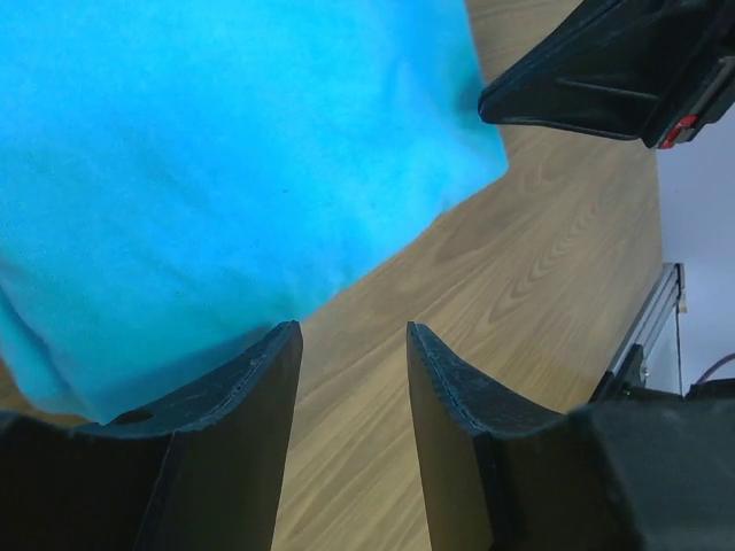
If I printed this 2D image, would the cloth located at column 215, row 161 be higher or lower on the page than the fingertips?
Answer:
Higher.
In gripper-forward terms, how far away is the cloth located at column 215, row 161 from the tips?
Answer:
34 mm.
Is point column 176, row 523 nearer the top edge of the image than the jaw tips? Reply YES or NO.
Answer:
NO.
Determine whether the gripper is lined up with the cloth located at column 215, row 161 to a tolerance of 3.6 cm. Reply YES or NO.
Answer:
NO.
